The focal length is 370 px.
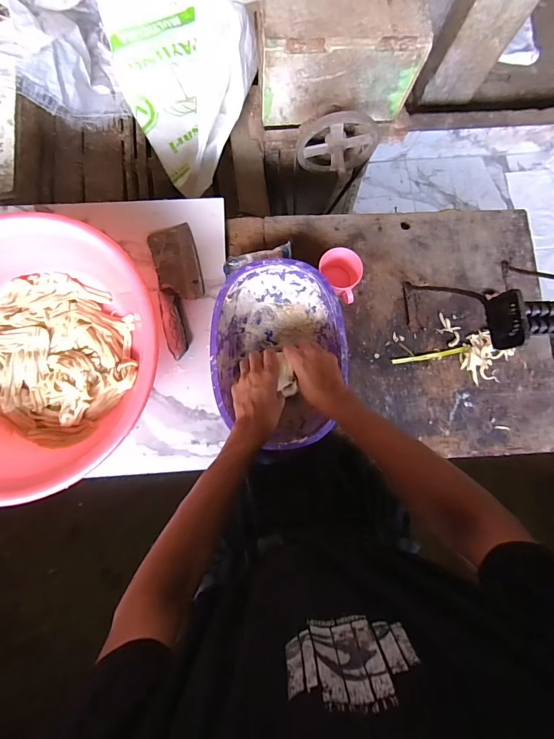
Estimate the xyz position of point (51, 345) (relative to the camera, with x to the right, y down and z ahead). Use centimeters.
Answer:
(-38.1, -4.7, 63.7)

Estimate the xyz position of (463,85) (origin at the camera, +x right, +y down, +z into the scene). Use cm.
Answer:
(84.7, -129.5, 155.9)

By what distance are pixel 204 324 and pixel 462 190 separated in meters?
1.579

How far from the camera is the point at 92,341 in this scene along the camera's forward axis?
637 millimetres

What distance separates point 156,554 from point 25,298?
50.9 cm

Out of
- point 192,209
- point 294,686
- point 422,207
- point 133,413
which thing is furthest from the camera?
point 422,207

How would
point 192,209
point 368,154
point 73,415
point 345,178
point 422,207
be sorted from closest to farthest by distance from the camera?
point 73,415, point 192,209, point 368,154, point 345,178, point 422,207

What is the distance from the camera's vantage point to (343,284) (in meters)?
0.695

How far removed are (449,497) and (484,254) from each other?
0.525 m

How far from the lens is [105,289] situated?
65.6 cm

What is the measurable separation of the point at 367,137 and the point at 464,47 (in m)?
1.043

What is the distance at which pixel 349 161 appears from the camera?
976 mm

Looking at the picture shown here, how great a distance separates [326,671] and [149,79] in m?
1.258

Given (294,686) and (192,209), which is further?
(192,209)

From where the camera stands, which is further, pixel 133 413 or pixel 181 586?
pixel 133 413

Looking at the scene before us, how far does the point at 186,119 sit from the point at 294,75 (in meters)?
0.355

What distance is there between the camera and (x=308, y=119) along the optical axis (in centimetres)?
88.2

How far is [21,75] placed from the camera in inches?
37.37

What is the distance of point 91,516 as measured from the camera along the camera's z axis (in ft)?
4.810

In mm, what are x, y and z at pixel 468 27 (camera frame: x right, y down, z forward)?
(730, -1313, 1289)

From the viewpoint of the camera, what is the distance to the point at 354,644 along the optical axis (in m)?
0.280

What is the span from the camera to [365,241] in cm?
70.6

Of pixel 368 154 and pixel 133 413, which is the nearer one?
pixel 133 413
